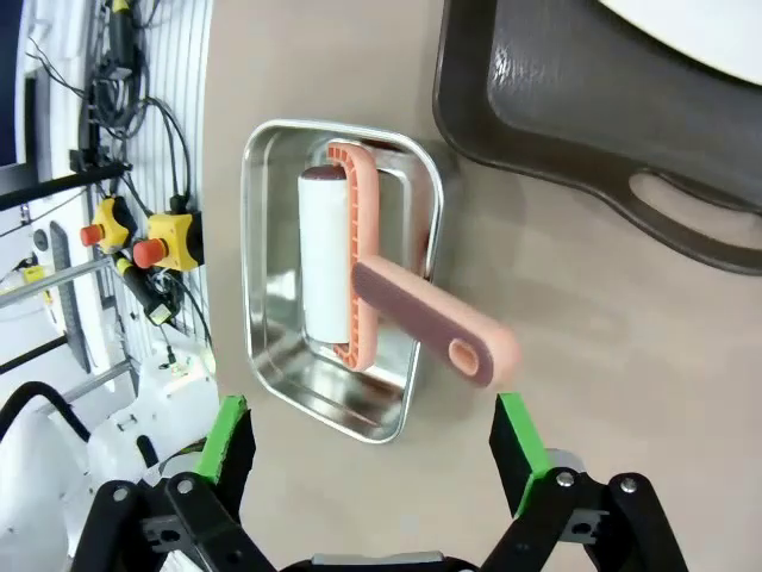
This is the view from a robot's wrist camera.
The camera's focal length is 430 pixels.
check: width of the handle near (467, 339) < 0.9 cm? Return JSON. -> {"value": false}
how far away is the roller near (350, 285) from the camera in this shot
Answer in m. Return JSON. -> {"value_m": 0.241}
